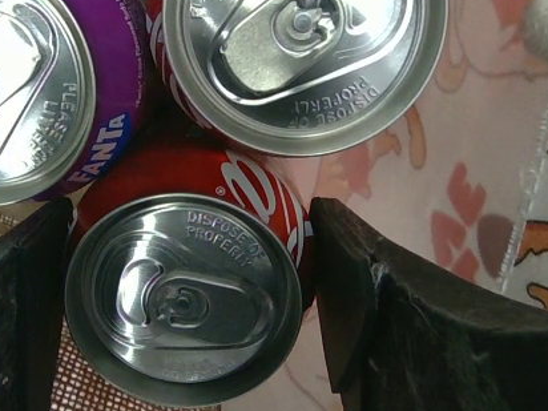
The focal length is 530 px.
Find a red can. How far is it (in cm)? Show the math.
Position in the image: (190, 285)
Edge pixels: (121, 388), (252, 160)
Apparent size = √((252 - 121)² + (388 - 160)²) = 263 px
Real size ≈ 5.8 cm
Distance from the camera = focal length · real size / apparent size = 530 · 5.8 / 263 = 11.7 cm
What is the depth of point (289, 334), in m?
0.112
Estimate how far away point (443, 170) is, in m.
0.132
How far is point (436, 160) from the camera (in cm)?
13.5
